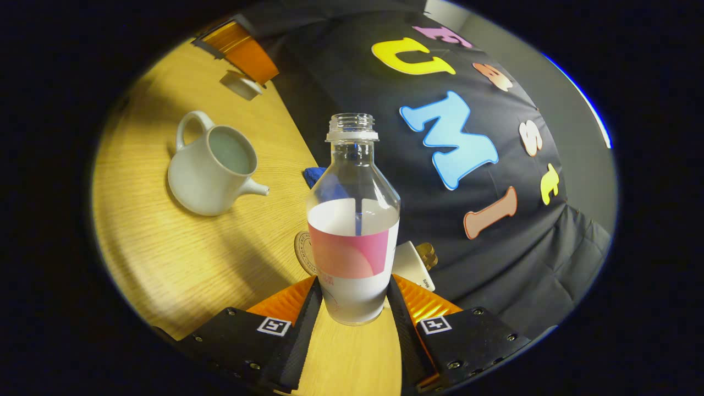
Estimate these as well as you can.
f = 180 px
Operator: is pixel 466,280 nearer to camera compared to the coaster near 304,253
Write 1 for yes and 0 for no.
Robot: 0
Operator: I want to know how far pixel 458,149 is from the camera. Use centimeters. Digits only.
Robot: 53.9
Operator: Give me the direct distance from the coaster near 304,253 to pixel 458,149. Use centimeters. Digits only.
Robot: 62.9
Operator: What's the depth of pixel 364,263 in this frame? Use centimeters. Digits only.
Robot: 9.8
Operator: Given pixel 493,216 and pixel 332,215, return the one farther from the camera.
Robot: pixel 493,216
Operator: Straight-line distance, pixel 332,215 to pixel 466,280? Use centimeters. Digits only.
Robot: 79.4
